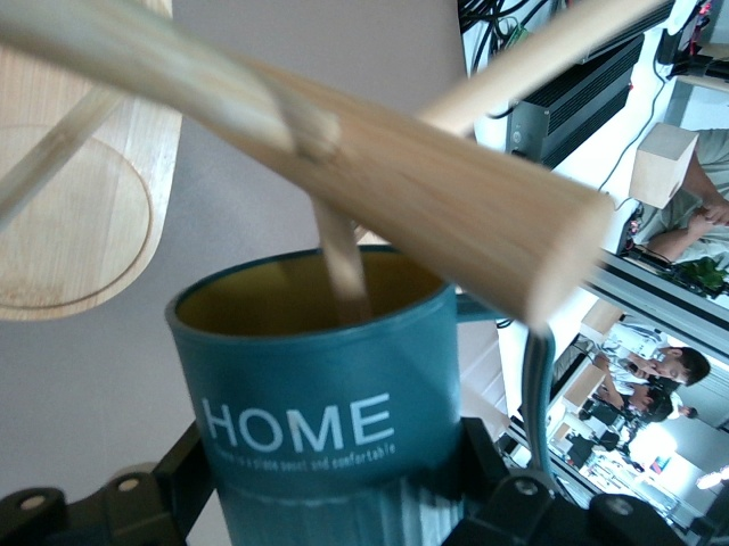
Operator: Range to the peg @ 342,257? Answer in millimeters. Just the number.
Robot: 112
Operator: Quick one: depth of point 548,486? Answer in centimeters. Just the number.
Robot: 11.0
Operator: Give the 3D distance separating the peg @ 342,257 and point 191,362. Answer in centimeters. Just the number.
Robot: 4.4
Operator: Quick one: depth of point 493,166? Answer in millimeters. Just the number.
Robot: 72
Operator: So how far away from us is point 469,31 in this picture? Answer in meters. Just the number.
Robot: 0.462
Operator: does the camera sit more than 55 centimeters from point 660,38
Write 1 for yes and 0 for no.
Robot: 1
